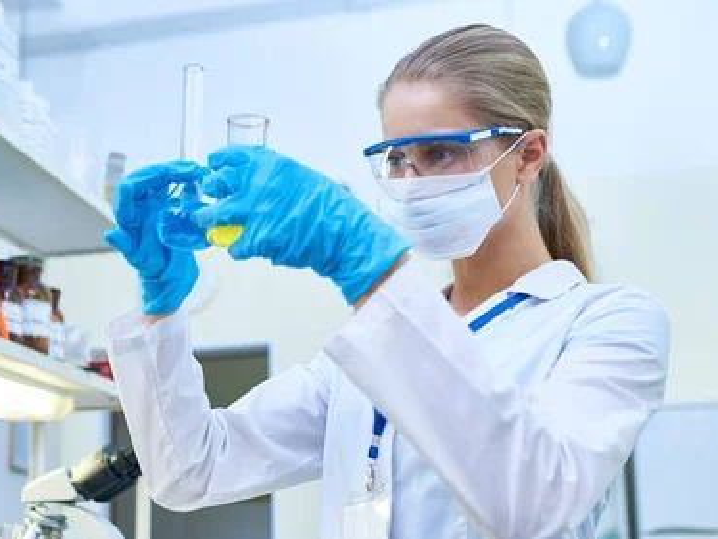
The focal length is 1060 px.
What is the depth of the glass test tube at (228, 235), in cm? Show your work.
Edge pixels: (249, 114), (226, 249)
Physical span ≈ 17.4 cm
Apparent span = √((249 − 226)² + (249 − 114)²) = 137 px
Distance from the camera = focal length × physical span / apparent span = 1060 × 17.4 / 137 = 134.6 cm
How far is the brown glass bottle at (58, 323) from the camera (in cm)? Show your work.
Edge pixels: (57, 288), (57, 358)
Physical span ≈ 15.2 cm
Apparent span = 358 − 288 = 70 px
Distance from the camera = focal length × physical span / apparent span = 1060 × 15.2 / 70 = 230.2 cm
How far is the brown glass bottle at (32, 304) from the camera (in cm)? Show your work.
Edge pixels: (30, 256), (39, 352)
Physical span ≈ 19.8 cm
Apparent span = √((39 − 30)² + (352 − 256)²) = 96 px
Distance from the camera = focal length × physical span / apparent span = 1060 × 19.8 / 96 = 218.6 cm
